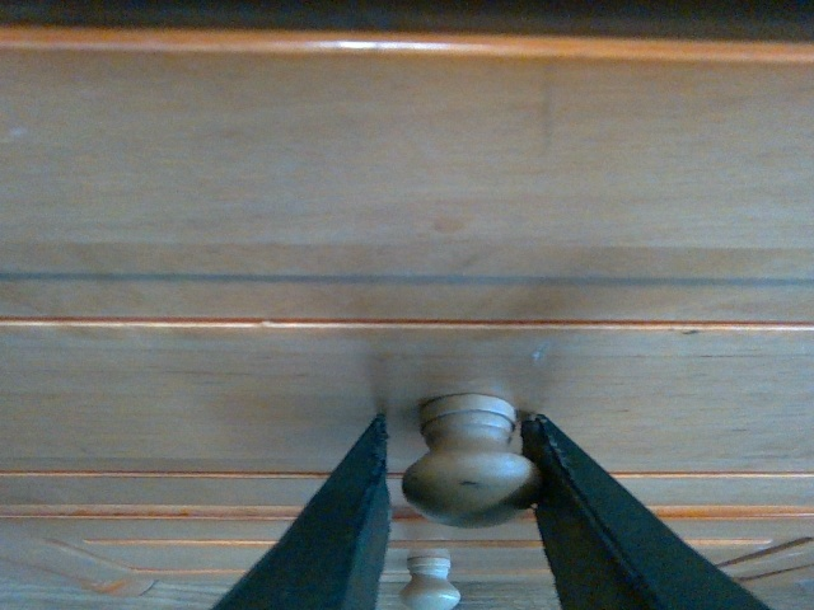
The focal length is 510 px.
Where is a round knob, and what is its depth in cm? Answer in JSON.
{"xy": [471, 482], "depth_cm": 8.1}
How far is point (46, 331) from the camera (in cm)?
7.3
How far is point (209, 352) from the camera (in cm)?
7.7
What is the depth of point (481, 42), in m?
0.043
